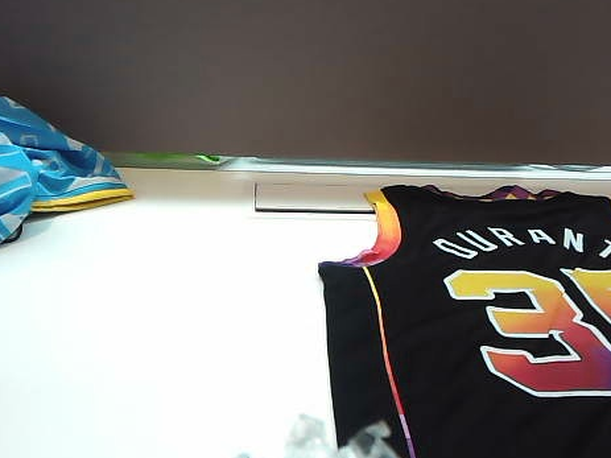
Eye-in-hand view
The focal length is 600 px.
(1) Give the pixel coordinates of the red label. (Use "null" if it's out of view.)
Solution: null
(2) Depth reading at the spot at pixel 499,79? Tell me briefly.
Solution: About 72.8 centimeters from the camera.
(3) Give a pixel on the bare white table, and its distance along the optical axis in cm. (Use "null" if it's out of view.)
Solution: 120,363, 40.1 centimeters
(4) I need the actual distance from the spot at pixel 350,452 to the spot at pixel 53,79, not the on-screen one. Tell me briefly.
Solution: Somewhere around 57.4 centimeters.
